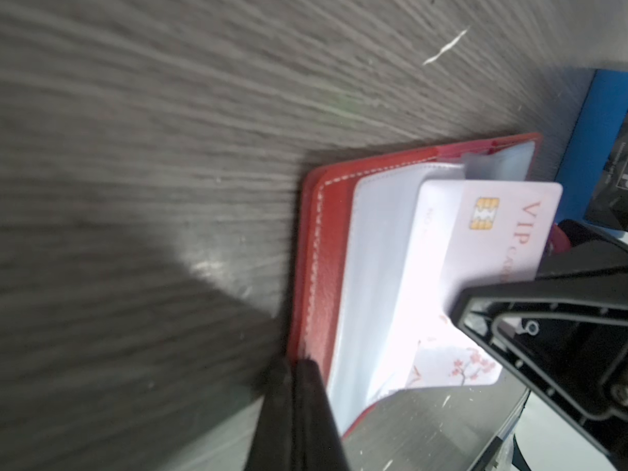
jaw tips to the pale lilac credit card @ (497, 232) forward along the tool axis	0.037m.
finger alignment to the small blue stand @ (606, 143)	Right: 0.223m, then up: 0.007m.
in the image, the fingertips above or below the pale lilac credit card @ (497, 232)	Below.
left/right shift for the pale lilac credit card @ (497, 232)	Right: 0.073m.
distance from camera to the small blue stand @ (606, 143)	0.238m.
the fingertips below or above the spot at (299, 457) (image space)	Above.
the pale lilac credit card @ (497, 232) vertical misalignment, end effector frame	Up: 0.022m.
